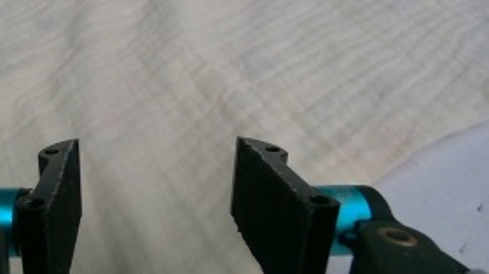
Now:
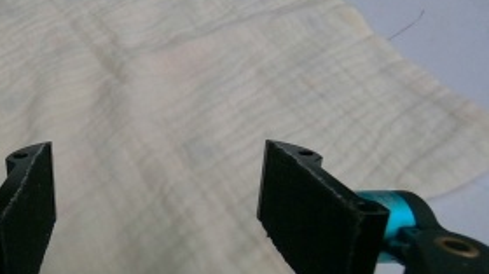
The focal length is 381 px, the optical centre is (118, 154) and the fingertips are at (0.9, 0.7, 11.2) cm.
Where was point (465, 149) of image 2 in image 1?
out of view
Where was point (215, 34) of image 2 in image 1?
out of view
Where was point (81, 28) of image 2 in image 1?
out of view
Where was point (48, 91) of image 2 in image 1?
[89, 8]
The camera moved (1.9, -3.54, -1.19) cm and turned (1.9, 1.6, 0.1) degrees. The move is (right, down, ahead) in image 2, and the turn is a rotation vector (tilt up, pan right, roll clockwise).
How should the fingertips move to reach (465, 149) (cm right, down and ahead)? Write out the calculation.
Match in image 1: out of view, so can't triangulate
Depth by eye ≈ 18.2 cm
Right of the camera ≈ 16.8 cm
Down from the camera ≈ -0.3 cm
From the fingertips = (right, down, depth) − fingertips = (16.8, -0.3, 18.2) − (0.9, 0.7, 11.2) = (15.9, -1.0, 7.0) cm
Between the fingers? no
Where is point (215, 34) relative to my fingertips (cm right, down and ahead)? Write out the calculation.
Match in image 1: out of view, so can't triangulate
Depth by eye ≈ 24.2 cm
Right of the camera = (x − centre x) × depth ÷ focal length = (215 − 118) × 24.2 ÷ 381 = 6.2 cm
Down from the camera = (y − centre y) × depth ÷ focal length = (34 − 154) × 24.2 ÷ 381 = -7.6 cm
From the fingertips = (right, down, depth) − fingertips = (6.2, -7.6, 24.2) − (0.9, 0.7, 11.2) = (5.3, -8.3, 13.0) cm
Between the fingers? no
